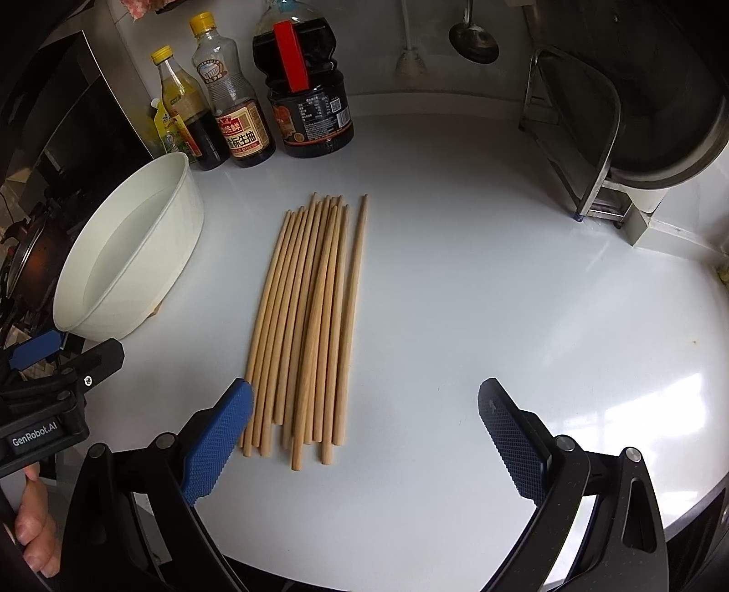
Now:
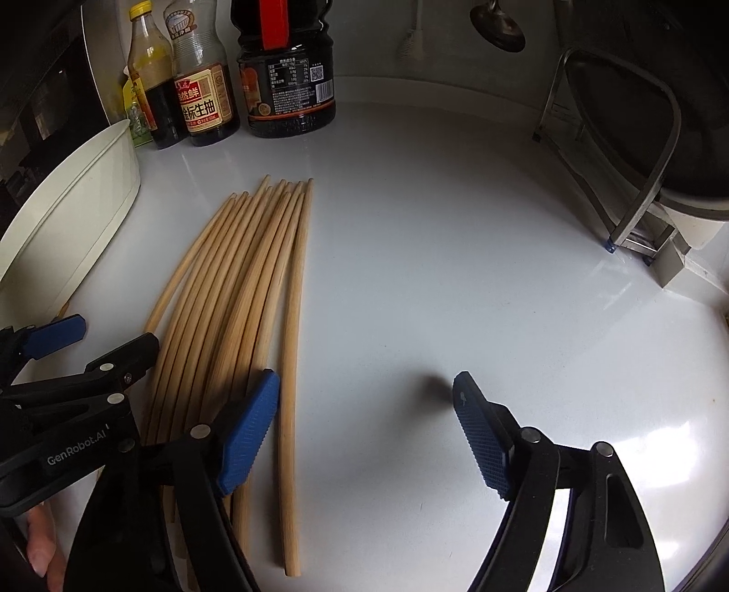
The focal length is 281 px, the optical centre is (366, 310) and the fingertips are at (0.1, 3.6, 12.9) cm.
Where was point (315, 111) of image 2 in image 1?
[339, 134]
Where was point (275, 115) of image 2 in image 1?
[308, 141]
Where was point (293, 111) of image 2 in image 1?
[322, 137]
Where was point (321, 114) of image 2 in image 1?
[344, 135]
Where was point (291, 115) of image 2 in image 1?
[321, 140]
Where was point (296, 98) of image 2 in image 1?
[323, 127]
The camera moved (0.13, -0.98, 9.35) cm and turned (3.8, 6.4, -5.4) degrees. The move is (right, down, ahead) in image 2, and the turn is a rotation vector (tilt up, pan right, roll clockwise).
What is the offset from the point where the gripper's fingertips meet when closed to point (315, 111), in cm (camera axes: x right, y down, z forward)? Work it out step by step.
Same point in image 1: (339, 134)
Lens distortion: too large to triangulate
Depth by eye ≈ 23.1 cm
Right of the camera ≈ -5.2 cm
Down from the camera ≈ -20.4 cm
From the fingertips = (right, down, depth) - fingertips = (-5.2, -20.4, 23.1) - (0.1, 3.6, 12.9) = (-5.3, -24.0, 10.2) cm
Would the fingertips close on that exact spot? no
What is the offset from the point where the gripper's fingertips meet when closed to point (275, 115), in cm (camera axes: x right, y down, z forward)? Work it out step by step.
Same point in image 1: (308, 141)
Lens distortion: too large to triangulate
Depth by eye ≈ 22.0 cm
Right of the camera ≈ -9.1 cm
Down from the camera ≈ -19.5 cm
From the fingertips = (right, down, depth) - fingertips = (-9.1, -19.5, 22.0) - (0.1, 3.6, 12.9) = (-9.2, -23.1, 9.1) cm
Would the fingertips close on that exact spot? no
